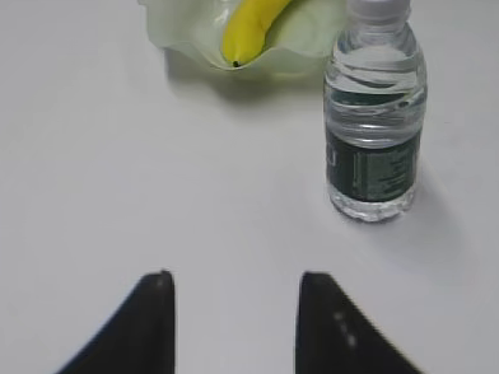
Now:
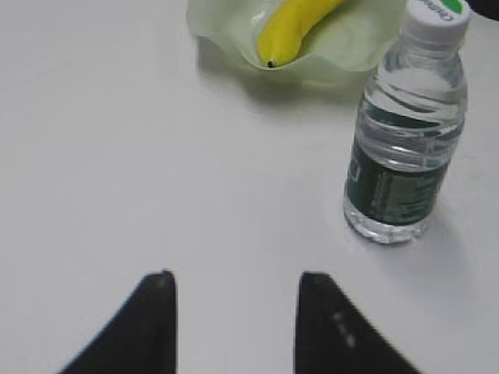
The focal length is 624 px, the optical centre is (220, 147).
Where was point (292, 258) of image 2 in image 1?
[285, 251]
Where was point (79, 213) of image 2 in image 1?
[70, 240]
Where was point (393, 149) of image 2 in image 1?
[363, 128]
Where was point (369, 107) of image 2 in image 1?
[332, 91]
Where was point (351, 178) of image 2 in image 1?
[330, 163]
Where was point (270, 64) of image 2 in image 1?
[236, 63]
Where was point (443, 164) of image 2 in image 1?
[415, 134]
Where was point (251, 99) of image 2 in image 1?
[224, 101]
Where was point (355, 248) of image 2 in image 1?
[347, 231]
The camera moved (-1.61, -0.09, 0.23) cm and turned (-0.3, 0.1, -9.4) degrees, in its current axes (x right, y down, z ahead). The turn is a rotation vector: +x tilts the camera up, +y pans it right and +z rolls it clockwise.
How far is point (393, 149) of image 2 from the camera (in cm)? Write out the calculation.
Same point in image 1: (363, 128)
Lens distortion: small
Corrected for the turn = (363, 128) rotated by (0.3, -0.1, 9.4) degrees = (363, 148)
Disparity in x = 363 - 393 = -30 px
Pixels from centre = 363 - 220 = 143 px
Depth = (focal length × move right - pixels from centre × move ahead) / disparity = (624 × (-1.61) - 143 × 0.23) / (-30) = (-1004.64 - 32.89) / (-30) = -1037.53 / (-30) = 34.6 cm
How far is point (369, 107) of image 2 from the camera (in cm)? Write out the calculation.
Same point in image 1: (332, 91)
Lens distortion: small
Corrected for the turn = (332, 91) rotated by (0.3, -0.1, 9.4) degrees = (339, 107)
Disparity in x = 339 - 369 = -30 px
Pixels from centre = 339 - 220 = 119 px
Depth = (focal length × move right - pixels from centre × move ahead) / disparity = (624 × (-1.61) - 119 × 0.23) / (-30) = (-1004.64 - 27.37) / (-30) = -1032.01 / (-30) = 34.4 cm
